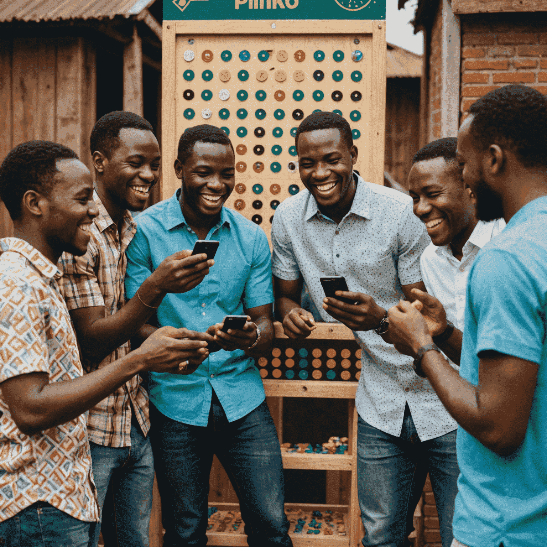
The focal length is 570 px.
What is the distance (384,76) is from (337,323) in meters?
1.66

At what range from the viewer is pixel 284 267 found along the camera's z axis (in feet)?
10.2

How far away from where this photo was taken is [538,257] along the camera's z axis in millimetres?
1375

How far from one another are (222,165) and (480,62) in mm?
2499

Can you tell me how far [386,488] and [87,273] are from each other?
68.0 inches

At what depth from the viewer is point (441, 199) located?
8.54 feet

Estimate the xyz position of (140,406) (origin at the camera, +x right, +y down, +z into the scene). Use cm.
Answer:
(-62, 62, 266)

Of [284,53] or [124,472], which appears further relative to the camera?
[284,53]

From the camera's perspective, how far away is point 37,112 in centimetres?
580

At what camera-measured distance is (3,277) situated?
1768mm

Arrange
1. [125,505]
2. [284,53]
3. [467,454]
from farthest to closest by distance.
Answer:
[284,53] → [125,505] → [467,454]

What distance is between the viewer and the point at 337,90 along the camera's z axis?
3.69m

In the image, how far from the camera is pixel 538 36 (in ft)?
13.9

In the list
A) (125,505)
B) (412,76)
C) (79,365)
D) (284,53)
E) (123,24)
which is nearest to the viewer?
(79,365)

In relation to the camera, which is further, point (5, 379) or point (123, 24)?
point (123, 24)

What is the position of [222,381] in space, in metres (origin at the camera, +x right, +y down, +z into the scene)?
(-0.25, 0.54, 2.86)

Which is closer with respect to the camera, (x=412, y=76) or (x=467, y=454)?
(x=467, y=454)

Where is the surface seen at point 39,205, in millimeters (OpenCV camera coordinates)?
(-812, -237, 1990)

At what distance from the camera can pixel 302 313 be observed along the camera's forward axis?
9.53 ft

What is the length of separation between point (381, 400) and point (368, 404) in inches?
3.5

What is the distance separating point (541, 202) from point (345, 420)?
3025 millimetres

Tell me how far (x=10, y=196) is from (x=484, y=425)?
5.55 feet

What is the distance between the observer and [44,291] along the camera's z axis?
1852 millimetres
